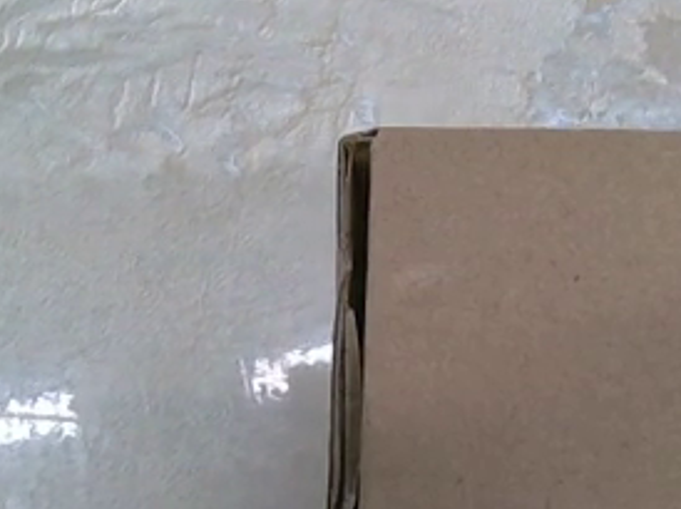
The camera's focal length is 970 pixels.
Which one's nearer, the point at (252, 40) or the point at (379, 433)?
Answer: The point at (379, 433).
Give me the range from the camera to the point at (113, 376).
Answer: About 18.9 centimetres.
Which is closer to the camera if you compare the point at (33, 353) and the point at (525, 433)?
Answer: The point at (525, 433).
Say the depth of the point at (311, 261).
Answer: About 19.7 centimetres.
